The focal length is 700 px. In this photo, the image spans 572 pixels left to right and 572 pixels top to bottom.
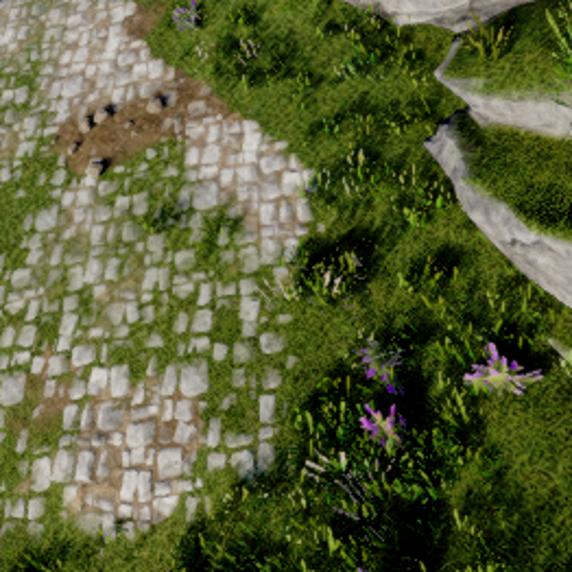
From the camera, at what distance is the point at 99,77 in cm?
1216

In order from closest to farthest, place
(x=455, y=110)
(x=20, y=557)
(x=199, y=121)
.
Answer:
(x=20, y=557) → (x=455, y=110) → (x=199, y=121)

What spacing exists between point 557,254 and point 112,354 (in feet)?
19.5

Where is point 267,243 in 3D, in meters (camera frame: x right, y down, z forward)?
(-0.30, -0.68, 10.03)

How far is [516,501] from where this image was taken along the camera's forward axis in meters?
7.88

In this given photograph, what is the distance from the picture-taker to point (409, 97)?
10.4 m

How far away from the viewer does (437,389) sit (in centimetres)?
873

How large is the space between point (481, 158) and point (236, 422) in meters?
4.39

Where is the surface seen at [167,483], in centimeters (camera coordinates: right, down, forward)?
(-151, 233, 906)

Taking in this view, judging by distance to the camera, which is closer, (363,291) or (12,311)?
(363,291)

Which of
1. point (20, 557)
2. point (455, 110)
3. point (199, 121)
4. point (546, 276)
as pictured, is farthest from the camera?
point (199, 121)

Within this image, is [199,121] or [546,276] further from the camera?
[199,121]

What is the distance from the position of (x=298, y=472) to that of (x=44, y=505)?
3.34m

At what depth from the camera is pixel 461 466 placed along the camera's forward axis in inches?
323

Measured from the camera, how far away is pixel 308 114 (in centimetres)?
1071

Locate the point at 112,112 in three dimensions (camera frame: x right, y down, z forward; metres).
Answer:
(-3.06, -3.08, 11.70)

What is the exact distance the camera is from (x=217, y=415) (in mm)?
9230

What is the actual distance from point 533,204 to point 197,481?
5.08m

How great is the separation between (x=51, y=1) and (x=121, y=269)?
22.2ft

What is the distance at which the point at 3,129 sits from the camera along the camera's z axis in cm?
1223

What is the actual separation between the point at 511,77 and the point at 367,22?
365 cm

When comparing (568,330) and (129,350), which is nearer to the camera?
(568,330)

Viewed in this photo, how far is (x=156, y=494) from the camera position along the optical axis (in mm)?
9058
